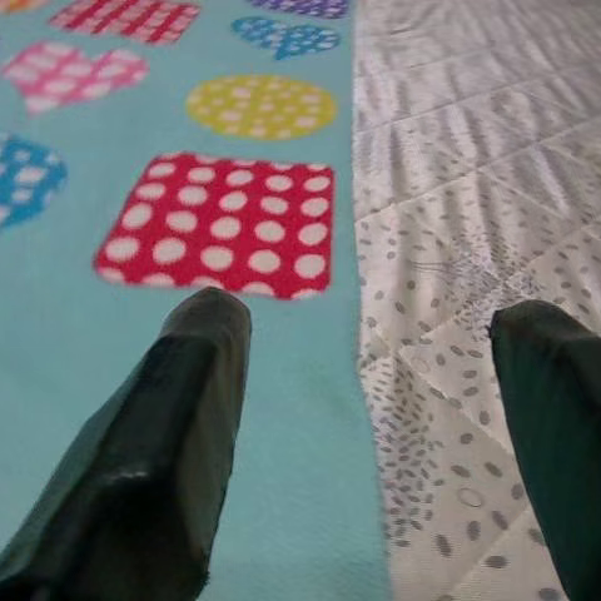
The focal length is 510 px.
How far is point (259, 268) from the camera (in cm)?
30.1
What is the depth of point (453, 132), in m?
0.468
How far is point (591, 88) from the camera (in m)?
0.593
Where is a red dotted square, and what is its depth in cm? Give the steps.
Pixel: (237, 226)
Edge pixels: (119, 215), (330, 234)
Apparent size = √((330 - 119)² + (234 - 215)²) = 212 px
Actual size ≈ 13.4 cm
Depth = focal length · actual size / apparent size = 510 · 13.4 / 212 = 32.2 cm
